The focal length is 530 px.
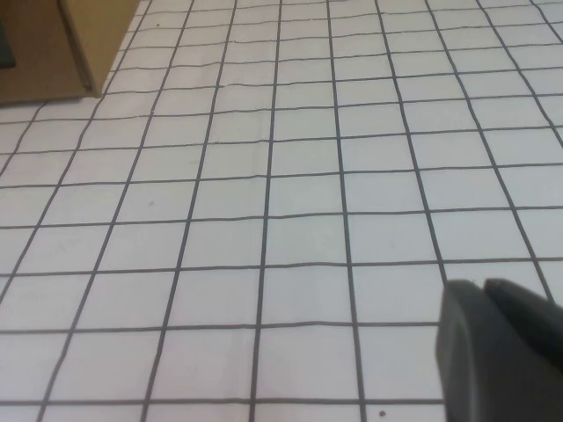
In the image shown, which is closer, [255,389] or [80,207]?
[255,389]

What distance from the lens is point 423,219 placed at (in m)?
0.312

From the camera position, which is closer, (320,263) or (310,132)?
(320,263)

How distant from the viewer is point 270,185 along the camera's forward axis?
1.135ft

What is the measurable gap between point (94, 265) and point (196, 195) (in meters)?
0.077

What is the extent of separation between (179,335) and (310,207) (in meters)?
0.113

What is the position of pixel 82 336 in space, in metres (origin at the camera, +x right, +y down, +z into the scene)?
(-0.098, 0.061, 0.274)

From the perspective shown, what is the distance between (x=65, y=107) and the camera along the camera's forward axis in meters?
0.439

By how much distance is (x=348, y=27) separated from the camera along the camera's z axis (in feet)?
1.648

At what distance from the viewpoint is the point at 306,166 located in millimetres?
357

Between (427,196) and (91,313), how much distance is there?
20.5 cm

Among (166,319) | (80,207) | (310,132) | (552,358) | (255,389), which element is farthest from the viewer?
(310,132)

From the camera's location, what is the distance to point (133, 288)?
11.54 inches

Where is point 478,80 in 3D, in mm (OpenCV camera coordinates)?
(158, -106, 416)

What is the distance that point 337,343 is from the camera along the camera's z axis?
0.257m

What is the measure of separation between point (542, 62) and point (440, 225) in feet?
0.693

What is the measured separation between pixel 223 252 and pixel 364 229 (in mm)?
83

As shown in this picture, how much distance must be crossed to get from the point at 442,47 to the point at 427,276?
25.8 cm

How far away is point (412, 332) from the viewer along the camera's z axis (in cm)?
25.8

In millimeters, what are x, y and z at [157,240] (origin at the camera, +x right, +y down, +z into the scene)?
(-70, 14, 319)

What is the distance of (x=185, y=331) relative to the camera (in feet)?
0.885

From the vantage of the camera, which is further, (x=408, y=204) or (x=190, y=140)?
(x=190, y=140)

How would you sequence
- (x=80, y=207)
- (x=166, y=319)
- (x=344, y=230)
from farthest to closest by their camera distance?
(x=80, y=207) → (x=344, y=230) → (x=166, y=319)
